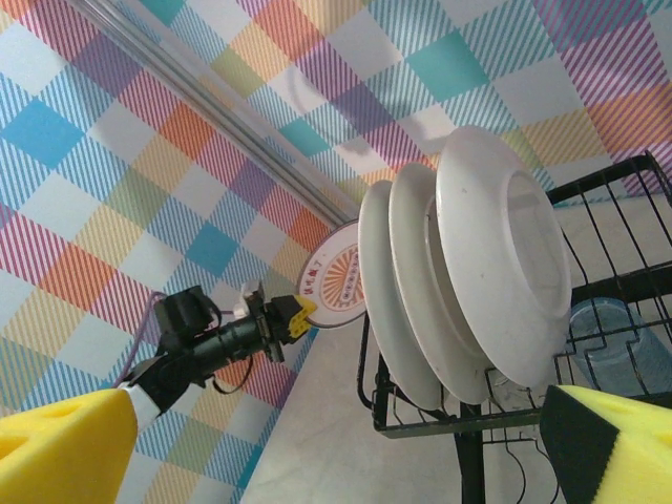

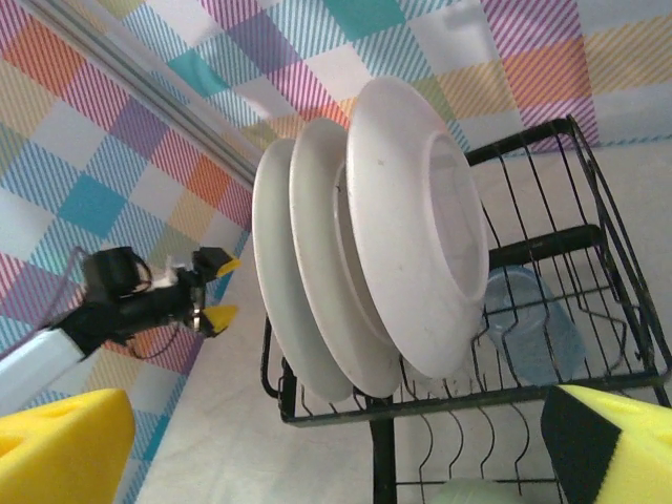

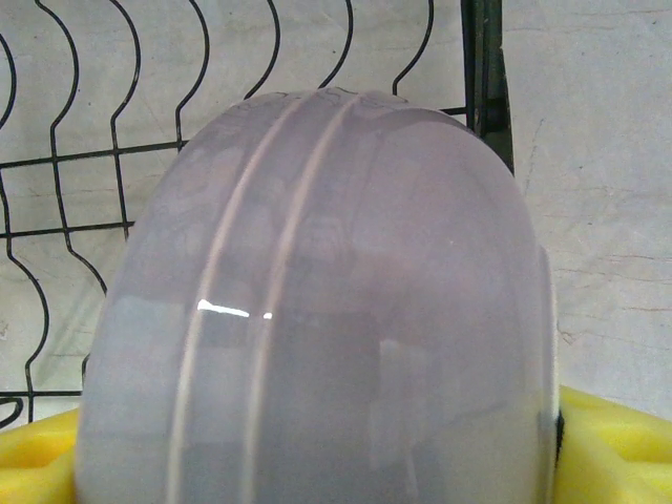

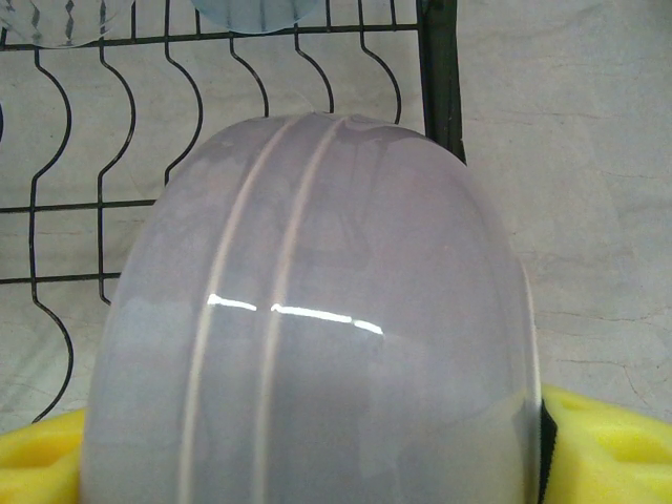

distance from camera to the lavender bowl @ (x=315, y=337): 0.059 m
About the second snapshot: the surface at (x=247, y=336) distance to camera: 0.777 m
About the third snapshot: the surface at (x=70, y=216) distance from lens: 0.245 m
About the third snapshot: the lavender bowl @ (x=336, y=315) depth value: 0.060 m
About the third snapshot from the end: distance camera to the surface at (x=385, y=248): 0.201 m
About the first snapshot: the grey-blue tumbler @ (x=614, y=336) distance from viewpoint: 0.352 m
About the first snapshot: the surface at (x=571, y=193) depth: 0.380 m
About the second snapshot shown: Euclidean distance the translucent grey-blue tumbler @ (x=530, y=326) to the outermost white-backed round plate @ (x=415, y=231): 0.196 m
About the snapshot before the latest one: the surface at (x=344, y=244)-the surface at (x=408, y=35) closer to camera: The surface at (x=344, y=244)
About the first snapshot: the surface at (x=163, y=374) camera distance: 0.505 m
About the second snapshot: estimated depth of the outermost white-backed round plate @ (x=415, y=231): 0.213 m
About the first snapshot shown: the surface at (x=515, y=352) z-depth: 0.259 m
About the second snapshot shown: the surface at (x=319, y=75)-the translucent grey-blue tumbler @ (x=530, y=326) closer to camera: The translucent grey-blue tumbler @ (x=530, y=326)
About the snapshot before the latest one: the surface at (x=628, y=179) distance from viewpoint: 0.202 m
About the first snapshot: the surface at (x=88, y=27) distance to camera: 0.735 m
